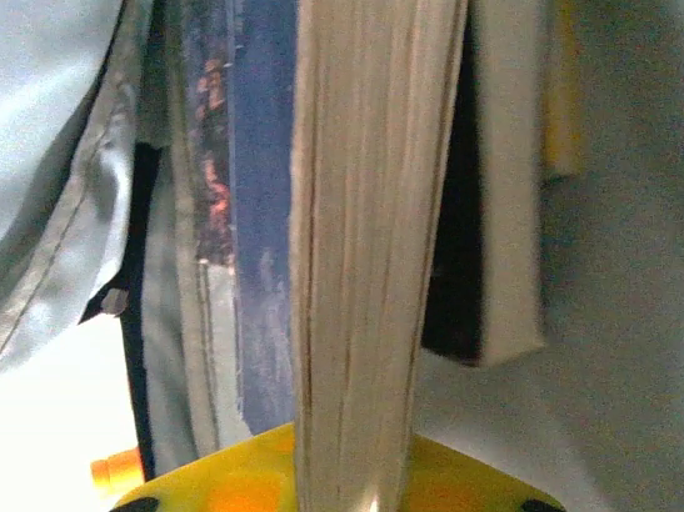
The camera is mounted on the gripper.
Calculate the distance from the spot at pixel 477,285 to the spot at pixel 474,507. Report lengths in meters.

0.036 m.

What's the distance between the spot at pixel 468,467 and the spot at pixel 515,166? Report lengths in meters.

0.049 m.

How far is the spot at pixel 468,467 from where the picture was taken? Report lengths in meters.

0.072 m.

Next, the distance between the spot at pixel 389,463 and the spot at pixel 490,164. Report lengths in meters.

0.049 m.

